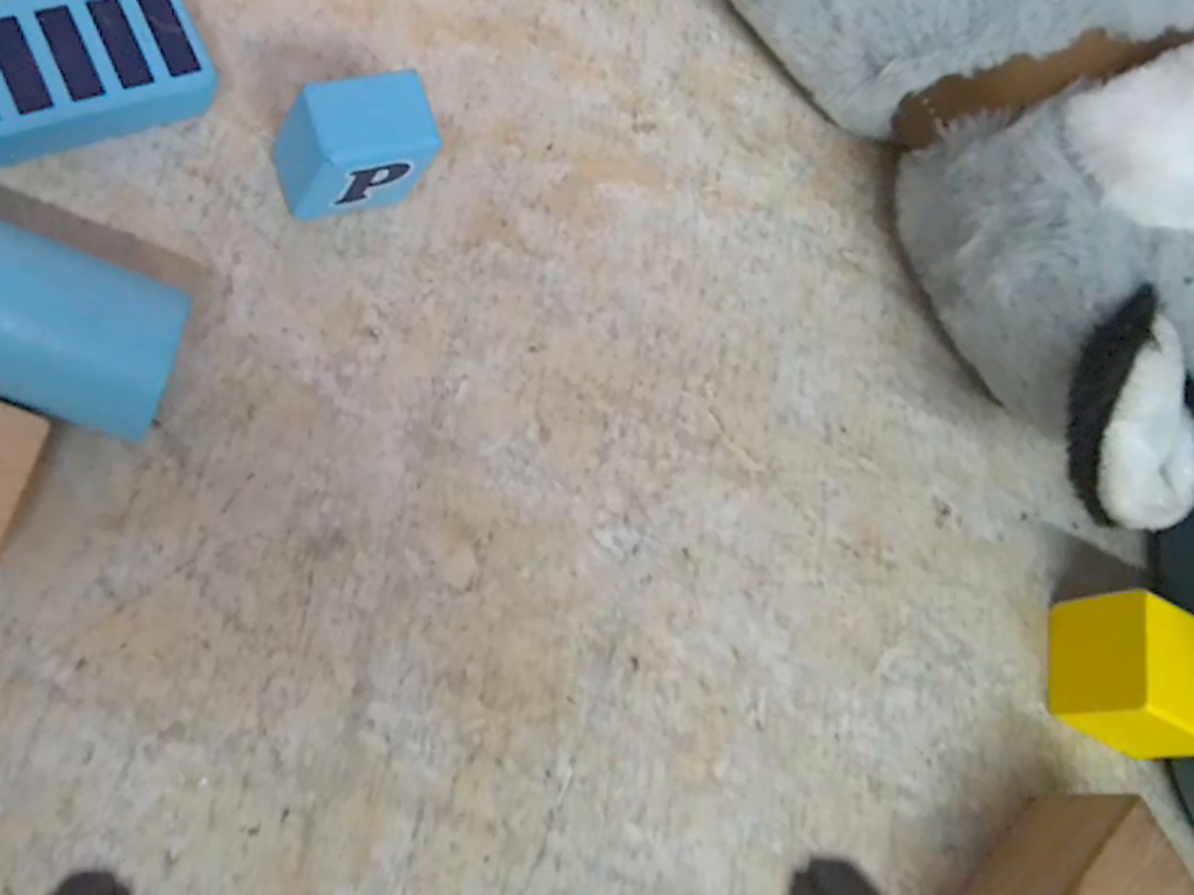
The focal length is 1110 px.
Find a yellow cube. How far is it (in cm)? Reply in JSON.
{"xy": [1143, 666], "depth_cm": 27.3}
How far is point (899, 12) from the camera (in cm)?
27.7
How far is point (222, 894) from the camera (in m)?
0.20
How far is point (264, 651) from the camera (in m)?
0.22
